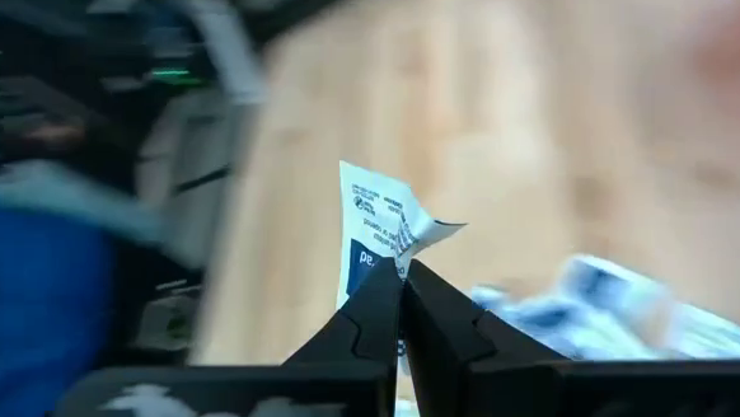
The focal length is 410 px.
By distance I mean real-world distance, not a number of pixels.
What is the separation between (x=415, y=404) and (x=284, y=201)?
0.255 metres

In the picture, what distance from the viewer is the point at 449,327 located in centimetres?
6.9

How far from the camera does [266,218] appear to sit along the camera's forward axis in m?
0.456

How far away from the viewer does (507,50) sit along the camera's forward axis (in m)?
0.364

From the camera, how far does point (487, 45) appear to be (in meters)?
0.380

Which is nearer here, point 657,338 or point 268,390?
point 268,390

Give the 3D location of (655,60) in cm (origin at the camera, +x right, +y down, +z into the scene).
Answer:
(19.7, -10.2, 28.5)

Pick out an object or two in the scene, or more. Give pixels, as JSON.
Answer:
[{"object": "white-blue packet", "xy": [376, 232]}]

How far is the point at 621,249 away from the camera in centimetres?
24.8

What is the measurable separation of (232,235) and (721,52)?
459mm

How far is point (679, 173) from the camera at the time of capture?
0.248 m

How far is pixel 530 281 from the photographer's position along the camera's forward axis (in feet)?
0.886

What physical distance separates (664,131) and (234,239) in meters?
0.410

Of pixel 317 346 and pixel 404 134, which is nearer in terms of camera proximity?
pixel 317 346

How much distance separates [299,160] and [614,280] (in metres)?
0.331

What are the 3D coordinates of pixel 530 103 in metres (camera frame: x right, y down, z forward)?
(0.127, -0.083, 0.328)

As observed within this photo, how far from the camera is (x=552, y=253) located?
270mm
